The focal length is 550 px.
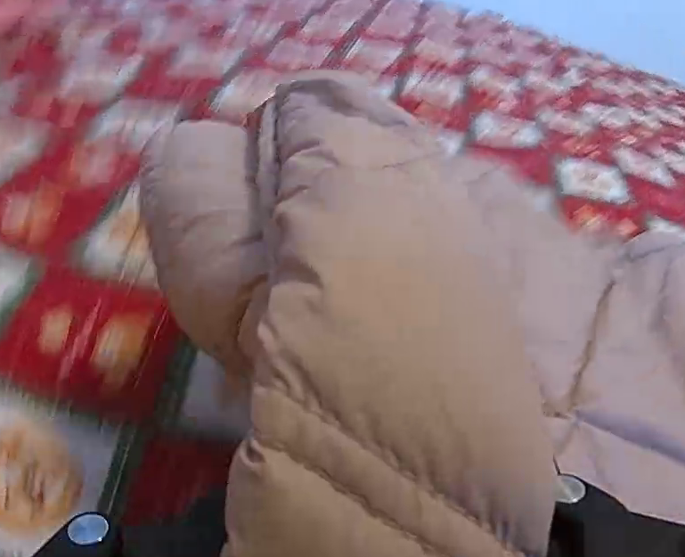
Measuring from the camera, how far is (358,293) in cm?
7.7

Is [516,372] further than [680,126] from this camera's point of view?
No

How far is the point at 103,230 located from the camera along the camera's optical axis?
34.3cm

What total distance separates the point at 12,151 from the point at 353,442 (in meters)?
0.447

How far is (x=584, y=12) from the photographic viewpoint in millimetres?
1941

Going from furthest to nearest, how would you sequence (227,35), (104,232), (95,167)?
(227,35) → (95,167) → (104,232)

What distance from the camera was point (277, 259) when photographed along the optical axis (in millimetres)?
85

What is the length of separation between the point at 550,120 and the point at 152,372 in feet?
2.056

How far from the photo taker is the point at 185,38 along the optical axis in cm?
67.2

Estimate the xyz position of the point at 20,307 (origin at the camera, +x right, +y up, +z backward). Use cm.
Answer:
(-18.4, -1.9, -27.3)

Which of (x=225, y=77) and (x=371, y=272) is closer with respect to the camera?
(x=371, y=272)

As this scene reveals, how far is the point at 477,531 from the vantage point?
0.067m

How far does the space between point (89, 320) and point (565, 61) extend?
3.655 ft

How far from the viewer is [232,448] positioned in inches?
9.60

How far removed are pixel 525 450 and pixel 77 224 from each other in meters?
0.344

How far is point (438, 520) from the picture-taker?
6.7 centimetres

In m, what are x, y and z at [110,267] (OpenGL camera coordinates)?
(-0.143, 0.005, -0.317)
